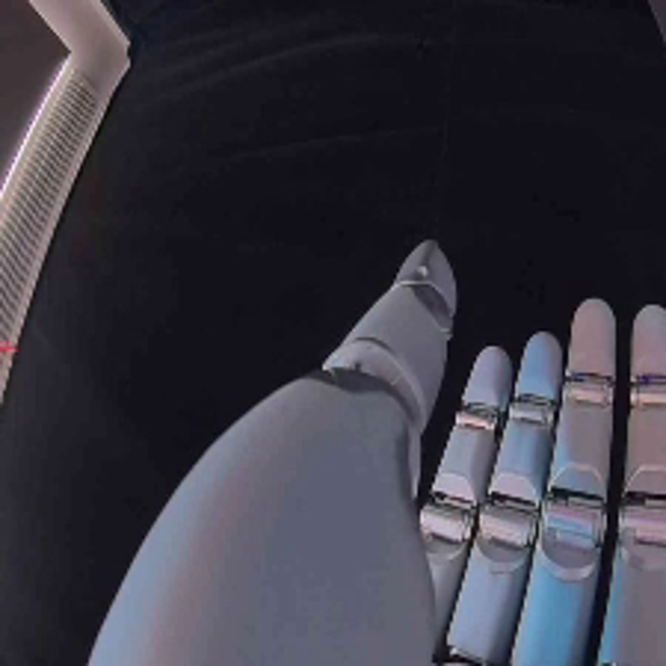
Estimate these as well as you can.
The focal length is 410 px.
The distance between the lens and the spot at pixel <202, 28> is 52.8 inches.
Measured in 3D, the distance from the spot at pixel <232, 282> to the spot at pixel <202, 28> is 40.0 inches.
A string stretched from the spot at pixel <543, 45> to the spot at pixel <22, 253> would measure 63.1 inches.
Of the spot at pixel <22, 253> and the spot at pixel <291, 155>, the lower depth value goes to the spot at pixel <291, 155>.
